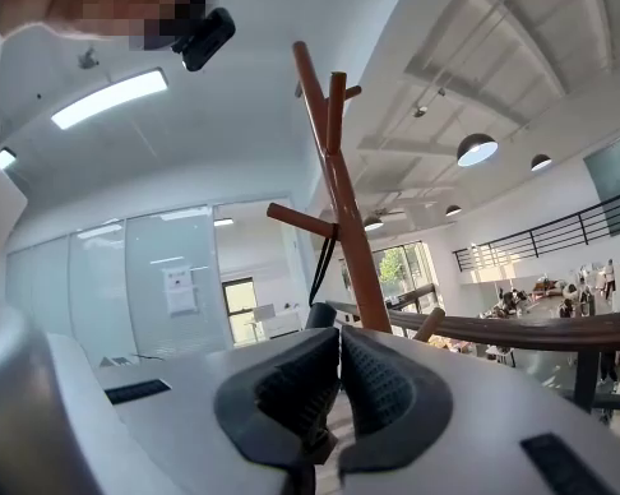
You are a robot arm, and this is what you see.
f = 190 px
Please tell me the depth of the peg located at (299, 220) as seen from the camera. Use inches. 8.4 inches
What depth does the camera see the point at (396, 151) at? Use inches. 120.9 inches
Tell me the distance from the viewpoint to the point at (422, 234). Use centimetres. 553.1 centimetres
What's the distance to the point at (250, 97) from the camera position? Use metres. 1.954 metres
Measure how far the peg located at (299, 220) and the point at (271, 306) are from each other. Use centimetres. 392.5 centimetres
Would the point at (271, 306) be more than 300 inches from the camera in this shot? Nope
